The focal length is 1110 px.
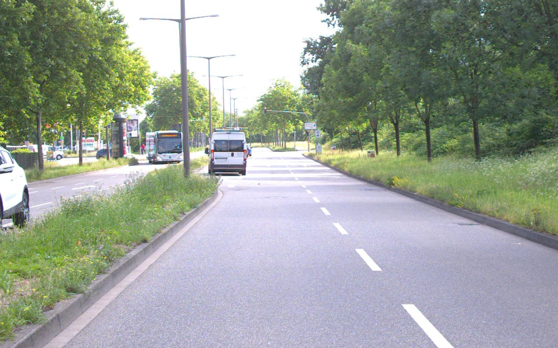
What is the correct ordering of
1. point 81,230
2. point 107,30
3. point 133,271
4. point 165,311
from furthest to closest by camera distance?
point 107,30, point 81,230, point 133,271, point 165,311

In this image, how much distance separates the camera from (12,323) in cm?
775

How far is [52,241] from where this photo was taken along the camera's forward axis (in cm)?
1380

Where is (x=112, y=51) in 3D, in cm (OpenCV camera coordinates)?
(-1058, -776, 7071)

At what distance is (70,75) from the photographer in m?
69.8

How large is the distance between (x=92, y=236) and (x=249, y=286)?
11.2ft

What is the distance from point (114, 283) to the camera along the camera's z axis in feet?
37.8

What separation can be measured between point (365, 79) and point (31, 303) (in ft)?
222

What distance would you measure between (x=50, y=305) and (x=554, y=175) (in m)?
25.0

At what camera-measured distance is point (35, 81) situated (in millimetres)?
64106

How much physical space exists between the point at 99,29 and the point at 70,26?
1859 mm

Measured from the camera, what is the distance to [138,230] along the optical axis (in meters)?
16.3

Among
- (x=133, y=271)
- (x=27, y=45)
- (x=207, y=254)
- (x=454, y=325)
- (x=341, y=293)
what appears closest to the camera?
(x=454, y=325)

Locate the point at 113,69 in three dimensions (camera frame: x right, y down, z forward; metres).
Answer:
(-10.61, -6.68, 71.04)

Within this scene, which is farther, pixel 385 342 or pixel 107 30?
pixel 107 30

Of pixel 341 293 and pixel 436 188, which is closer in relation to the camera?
pixel 341 293

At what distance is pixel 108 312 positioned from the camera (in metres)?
10.2

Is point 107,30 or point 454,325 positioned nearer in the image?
point 454,325

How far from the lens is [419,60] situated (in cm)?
4537

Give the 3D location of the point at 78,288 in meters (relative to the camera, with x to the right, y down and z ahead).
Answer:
(-1.86, 1.06, 10.35)

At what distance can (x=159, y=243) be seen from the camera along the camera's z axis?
51.9 feet

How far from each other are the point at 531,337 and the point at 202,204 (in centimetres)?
1663

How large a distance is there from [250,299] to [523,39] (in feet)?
67.8
